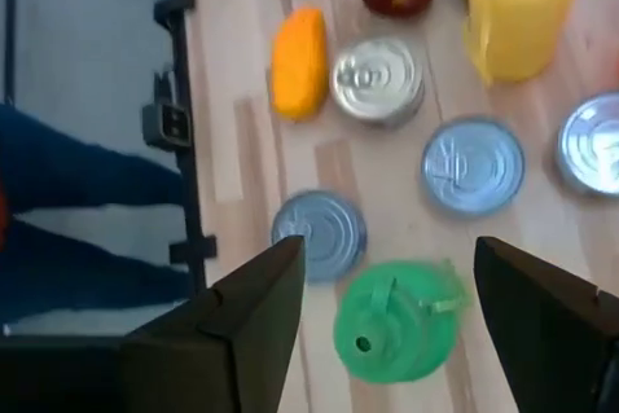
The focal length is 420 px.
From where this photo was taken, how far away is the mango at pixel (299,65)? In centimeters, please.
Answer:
Approximately 41.1 centimeters
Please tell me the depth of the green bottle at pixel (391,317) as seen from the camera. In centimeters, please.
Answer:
Approximately 20.4 centimeters
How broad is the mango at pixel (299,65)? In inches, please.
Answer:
Approximately 2.2 inches
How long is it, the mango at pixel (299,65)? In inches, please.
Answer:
Approximately 4.5 inches
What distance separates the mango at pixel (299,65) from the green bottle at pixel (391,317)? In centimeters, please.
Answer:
Approximately 28.2 centimeters
